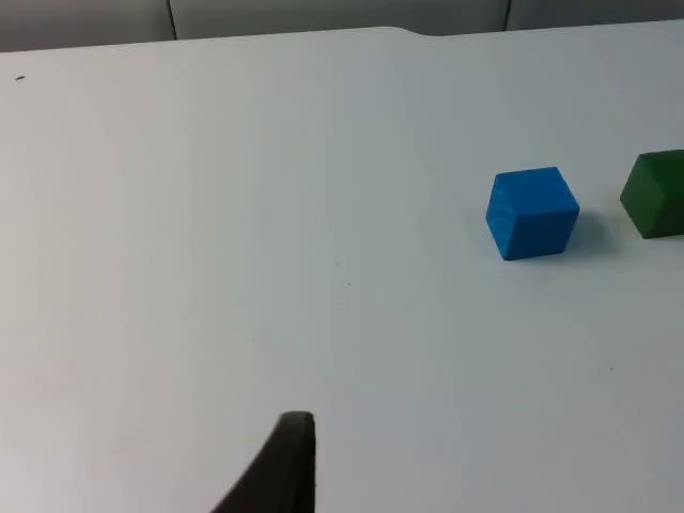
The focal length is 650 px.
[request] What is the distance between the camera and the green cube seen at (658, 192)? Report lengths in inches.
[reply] Estimated at 20.3in.
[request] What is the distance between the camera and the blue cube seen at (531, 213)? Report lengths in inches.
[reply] Estimated at 19.3in.
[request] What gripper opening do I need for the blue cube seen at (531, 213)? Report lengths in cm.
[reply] That'd be about 7.6cm.
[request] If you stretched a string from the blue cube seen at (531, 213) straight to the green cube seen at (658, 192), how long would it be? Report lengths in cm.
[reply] 10.9cm or so.
